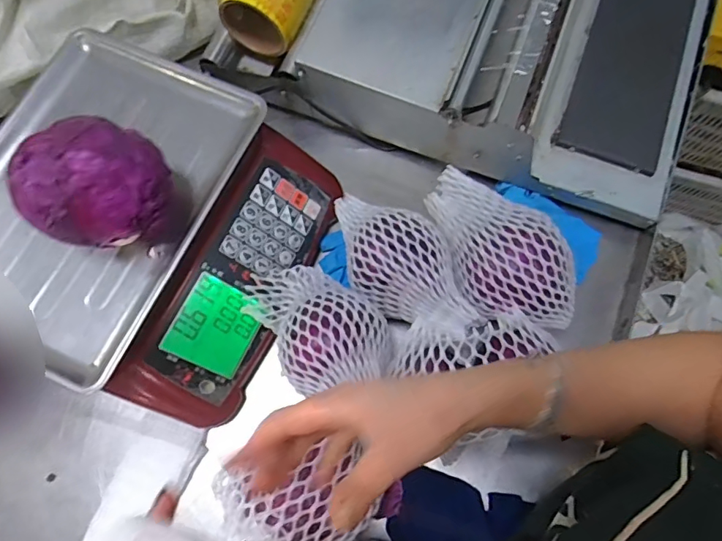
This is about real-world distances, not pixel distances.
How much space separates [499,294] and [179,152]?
14.23 inches

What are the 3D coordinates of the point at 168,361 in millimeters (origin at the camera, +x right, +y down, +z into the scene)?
(-189, 90, 501)

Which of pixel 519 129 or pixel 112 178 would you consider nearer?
pixel 112 178

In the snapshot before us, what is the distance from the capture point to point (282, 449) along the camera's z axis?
33.6cm

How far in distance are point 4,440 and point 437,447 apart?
501mm

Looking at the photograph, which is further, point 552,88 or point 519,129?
point 552,88

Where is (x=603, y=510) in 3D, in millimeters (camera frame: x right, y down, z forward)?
(159, 157, 317)

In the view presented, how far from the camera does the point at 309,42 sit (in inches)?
21.96

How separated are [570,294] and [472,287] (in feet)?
0.335

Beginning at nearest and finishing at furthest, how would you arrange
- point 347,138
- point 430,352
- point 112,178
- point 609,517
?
point 609,517 → point 112,178 → point 430,352 → point 347,138

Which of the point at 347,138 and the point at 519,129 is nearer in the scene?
the point at 519,129

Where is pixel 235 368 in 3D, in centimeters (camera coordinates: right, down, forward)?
(-13.4, 10.5, 54.2)

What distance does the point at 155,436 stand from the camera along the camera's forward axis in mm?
526

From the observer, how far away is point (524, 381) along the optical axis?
12.43 inches

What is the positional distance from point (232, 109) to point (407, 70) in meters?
0.194

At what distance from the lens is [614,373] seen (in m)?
0.335

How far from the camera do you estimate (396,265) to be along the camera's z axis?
0.505m

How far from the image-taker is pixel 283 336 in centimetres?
49.5

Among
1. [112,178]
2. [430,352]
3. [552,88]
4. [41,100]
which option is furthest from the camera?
[552,88]

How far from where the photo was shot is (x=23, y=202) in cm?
42.2

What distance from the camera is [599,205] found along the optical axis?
584mm

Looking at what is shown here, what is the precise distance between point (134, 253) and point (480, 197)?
0.353m

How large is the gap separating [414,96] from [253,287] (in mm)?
271
